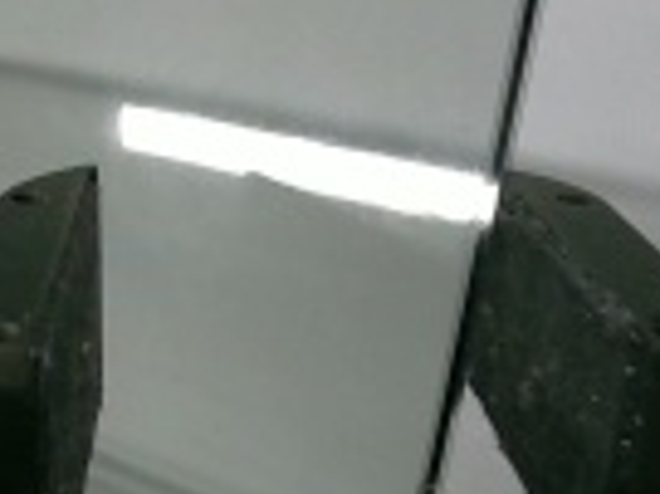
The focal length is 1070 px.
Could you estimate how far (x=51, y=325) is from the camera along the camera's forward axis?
0.247 ft

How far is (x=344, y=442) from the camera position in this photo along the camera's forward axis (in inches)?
6.48

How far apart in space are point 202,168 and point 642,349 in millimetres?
121

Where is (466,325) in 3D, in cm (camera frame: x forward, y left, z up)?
(16.2, -2.0, -1.1)

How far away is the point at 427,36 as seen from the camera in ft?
0.577

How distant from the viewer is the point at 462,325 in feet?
0.532

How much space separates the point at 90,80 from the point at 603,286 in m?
0.139

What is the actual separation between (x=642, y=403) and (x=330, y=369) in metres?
0.097

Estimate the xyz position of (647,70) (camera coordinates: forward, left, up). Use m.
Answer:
(0.164, -0.047, 0.027)

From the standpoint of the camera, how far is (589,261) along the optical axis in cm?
8.6

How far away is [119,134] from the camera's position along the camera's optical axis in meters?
0.194

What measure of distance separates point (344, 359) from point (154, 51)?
69mm

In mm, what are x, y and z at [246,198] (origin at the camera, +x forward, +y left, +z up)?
(181, 15, 9)

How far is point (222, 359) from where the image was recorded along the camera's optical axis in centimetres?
17.6

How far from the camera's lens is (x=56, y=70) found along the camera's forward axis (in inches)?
7.99

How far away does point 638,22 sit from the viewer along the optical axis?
0.546 feet
